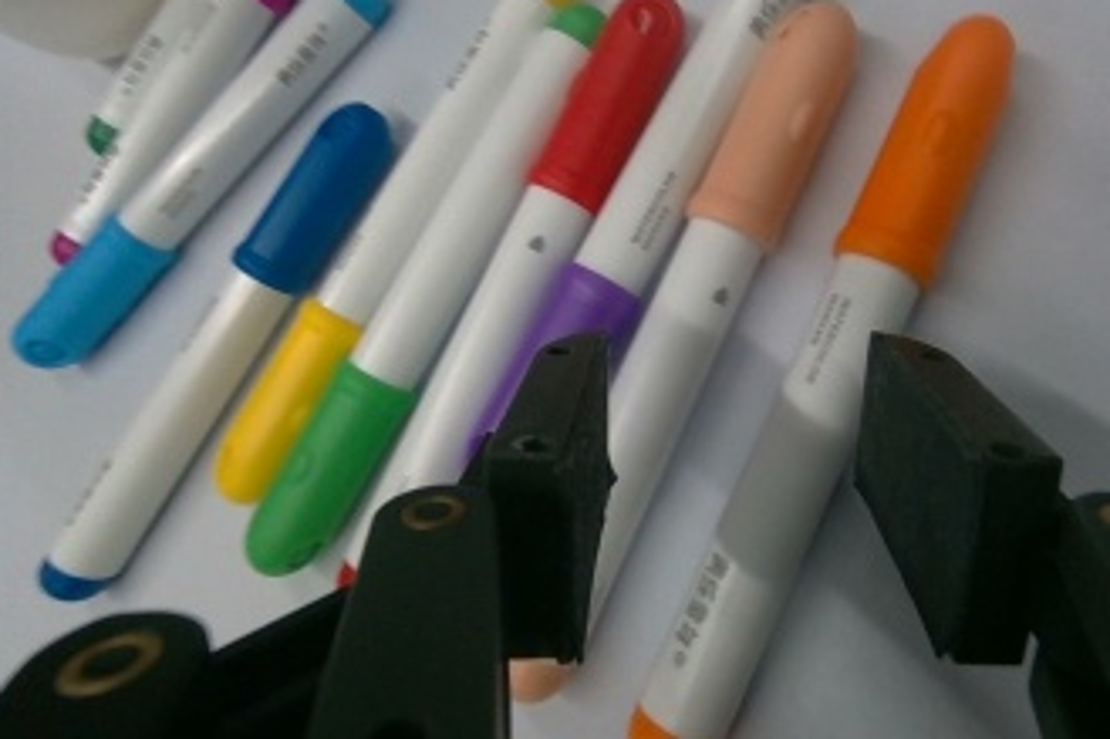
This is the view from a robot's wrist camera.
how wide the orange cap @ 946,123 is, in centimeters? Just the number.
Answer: 1.6
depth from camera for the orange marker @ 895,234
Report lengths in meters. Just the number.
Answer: 0.122
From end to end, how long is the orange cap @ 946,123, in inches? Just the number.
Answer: 1.8
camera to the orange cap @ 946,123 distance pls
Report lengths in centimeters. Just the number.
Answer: 12.3
